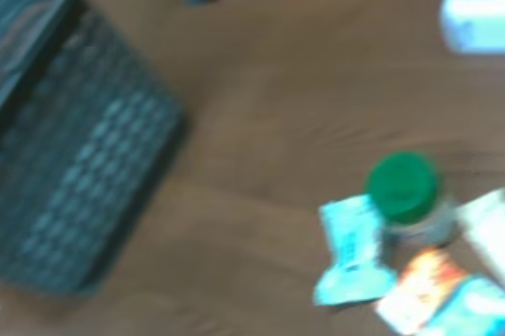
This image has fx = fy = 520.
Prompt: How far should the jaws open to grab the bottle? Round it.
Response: 6cm

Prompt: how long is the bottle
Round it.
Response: 9cm

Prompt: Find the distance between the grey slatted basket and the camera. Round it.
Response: 64cm

